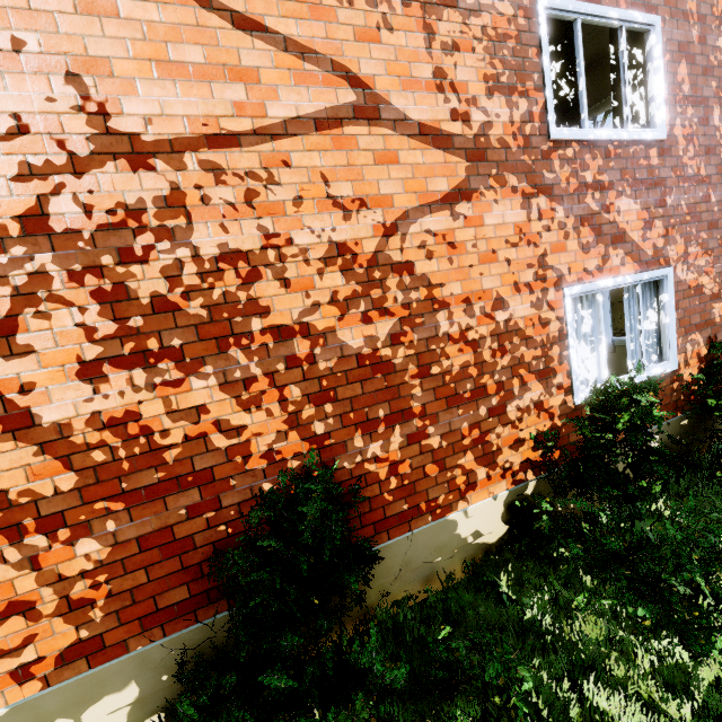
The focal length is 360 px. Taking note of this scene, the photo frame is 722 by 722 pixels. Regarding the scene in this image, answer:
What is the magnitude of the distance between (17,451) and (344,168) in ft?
10.6

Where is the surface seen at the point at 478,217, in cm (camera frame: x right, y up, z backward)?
(120, 146, -366)

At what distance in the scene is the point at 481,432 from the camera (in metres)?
3.87

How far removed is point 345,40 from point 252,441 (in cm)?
347

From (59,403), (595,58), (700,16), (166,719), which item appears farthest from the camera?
(595,58)

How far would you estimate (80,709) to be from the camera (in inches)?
106

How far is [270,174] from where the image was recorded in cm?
290

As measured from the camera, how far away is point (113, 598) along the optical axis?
8.90 feet

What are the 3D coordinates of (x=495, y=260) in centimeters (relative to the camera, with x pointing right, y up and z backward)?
(141, 106, -378)

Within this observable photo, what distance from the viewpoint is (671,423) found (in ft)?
16.7

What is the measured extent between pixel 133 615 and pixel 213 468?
1.23m

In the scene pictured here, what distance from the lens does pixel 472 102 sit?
139 inches

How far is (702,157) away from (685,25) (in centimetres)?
162

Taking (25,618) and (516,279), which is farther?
(516,279)

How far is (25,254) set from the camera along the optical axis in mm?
2383

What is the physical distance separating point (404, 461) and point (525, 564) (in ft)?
5.67

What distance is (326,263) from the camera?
3125 mm

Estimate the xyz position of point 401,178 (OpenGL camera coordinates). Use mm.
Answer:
(369, 1678, -3324)

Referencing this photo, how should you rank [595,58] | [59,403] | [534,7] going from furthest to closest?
[595,58] → [534,7] → [59,403]

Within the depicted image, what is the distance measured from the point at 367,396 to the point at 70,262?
96.3 inches

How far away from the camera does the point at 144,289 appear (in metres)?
2.64

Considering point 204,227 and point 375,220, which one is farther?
point 375,220

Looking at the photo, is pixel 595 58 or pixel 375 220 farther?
pixel 595 58
